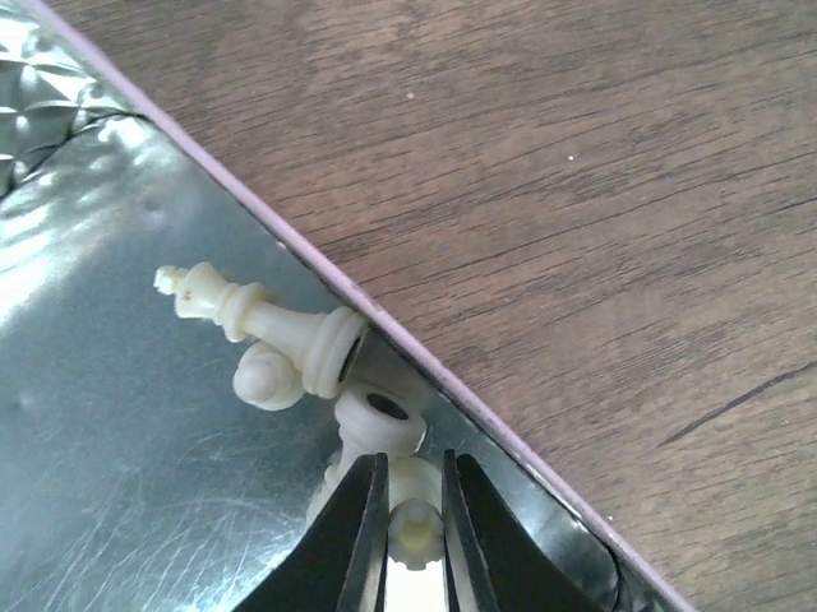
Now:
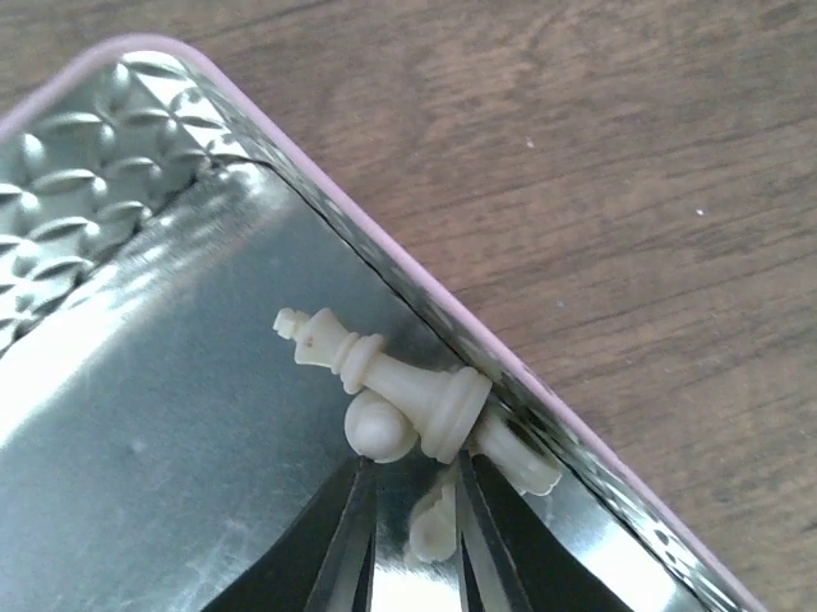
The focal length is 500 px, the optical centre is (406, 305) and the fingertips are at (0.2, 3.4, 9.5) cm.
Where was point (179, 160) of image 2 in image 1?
[47, 112]
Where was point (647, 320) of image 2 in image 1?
[523, 260]
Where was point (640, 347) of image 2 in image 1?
[516, 286]
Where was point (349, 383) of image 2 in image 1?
[230, 332]
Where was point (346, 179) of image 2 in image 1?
[230, 132]
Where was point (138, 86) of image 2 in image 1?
out of view
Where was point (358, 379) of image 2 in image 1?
[237, 327]
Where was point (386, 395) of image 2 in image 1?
[268, 340]
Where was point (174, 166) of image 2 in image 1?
[42, 118]
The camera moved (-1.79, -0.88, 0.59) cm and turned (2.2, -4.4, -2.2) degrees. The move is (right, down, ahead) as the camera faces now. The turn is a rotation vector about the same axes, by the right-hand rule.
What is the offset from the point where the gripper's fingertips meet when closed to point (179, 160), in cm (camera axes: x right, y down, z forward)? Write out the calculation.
Same point in image 1: (47, 112)
Lens distortion: small
With the camera's turn undone = (47, 112) rotated by (-2.2, 4.4, 2.2) degrees = (113, 130)
Disparity in x = 113 - 179 = -66 px
Pixels from centre = 113 - 406 = -293 px
Depth = (focal length * move right - pixels from centre * move ahead) / disparity = (500 * (-1.79) - (-293) * 0.59) / (-66) = (-895 - (-172.87)) / (-66) = -722.13 / (-66) = 10.9 cm
Right of the camera = (x - centre x) * depth / focal length = (179 - 406) * 10.9 / 500 = -4.9 cm
Down from the camera = (y - centre y) * depth / focal length = (160 - 305) * 10.9 / 500 = -3.2 cm
From the fingertips = (right, down, depth) - fingertips = (-4.9, -3.2, 10.9) - (0.2, 3.4, 9.5) = (-5.1, -6.6, 1.4) cm
If I closed now, would that point be between the fingertips? no
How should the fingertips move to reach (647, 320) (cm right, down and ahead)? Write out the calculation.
Same point in image 1: (523, 260)
Lens distortion: small
With the camera's turn undone = (523, 260) rotated by (-2.2, 4.4, 2.2) degrees = (565, 284)
Disparity in x = 565 - 647 = -82 px
Pixels from centre = 565 - 406 = 159 px
Depth = (focal length * move right - pixels from centre * move ahead) / disparity = (500 * (-1.79) - 159 * 0.59) / (-82) = (-895 - 93.81) / (-82) = -988.81 / (-82) = 12.1 cm
Right of the camera = (x - centre x) * depth / focal length = (647 - 406) * 12.1 / 500 = 5.8 cm
Down from the camera = (y - centre y) * depth / focal length = (320 - 305) * 12.1 / 500 = 0.4 cm
From the fingertips = (right, down, depth) - fingertips = (5.8, 0.4, 12.1) - (0.2, 3.4, 9.5) = (5.6, -3.0, 2.6) cm
If I closed now, would that point be between the fingertips? no
